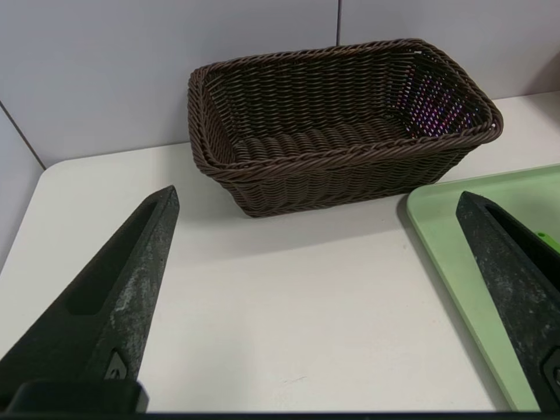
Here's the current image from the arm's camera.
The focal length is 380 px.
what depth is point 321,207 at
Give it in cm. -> 42.0 cm.
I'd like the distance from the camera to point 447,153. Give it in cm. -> 34.9 cm.
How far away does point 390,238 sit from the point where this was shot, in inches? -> 15.2 in.
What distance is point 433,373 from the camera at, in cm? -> 29.0 cm.
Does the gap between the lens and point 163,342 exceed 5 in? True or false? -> True.
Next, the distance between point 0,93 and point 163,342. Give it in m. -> 0.346 m.
